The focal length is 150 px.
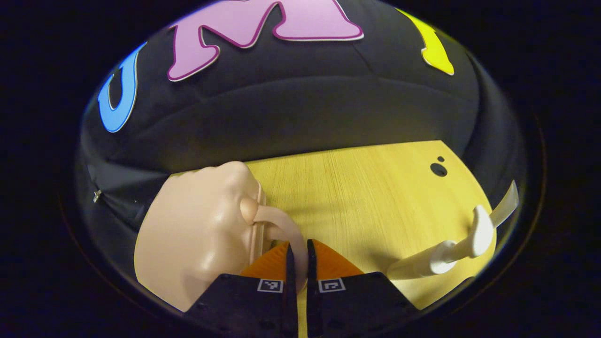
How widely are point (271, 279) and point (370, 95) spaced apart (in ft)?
1.173

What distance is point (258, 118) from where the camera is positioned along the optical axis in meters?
0.294

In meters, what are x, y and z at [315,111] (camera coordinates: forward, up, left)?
(0.295, 0.143, -0.024)

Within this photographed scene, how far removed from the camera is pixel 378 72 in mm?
208

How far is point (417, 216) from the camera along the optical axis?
0.230 m

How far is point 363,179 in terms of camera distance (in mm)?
339

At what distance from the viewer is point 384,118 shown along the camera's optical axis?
31.3 centimetres

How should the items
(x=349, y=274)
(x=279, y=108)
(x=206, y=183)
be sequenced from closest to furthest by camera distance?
(x=349, y=274) < (x=206, y=183) < (x=279, y=108)

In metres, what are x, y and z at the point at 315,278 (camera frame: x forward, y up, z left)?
(0.074, -0.076, -0.007)

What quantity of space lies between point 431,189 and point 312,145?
336 mm

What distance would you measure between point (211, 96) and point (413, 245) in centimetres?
49.4

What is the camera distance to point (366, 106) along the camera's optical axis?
0.285 m

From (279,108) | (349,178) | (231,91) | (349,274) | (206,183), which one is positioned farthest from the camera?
(349,178)

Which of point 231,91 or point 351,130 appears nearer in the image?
point 231,91

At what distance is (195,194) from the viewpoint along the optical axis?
16.1 cm

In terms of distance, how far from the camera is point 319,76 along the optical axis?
8.73 inches

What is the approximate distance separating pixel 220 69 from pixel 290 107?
16.9 cm

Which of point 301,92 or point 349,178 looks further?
point 349,178

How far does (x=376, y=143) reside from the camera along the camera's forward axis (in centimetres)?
40.4

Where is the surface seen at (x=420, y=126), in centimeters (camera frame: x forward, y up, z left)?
(32.9, 15.1, -34.5)

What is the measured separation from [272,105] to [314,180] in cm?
21.4

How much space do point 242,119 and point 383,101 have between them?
31.4 centimetres

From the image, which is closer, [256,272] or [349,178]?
[256,272]
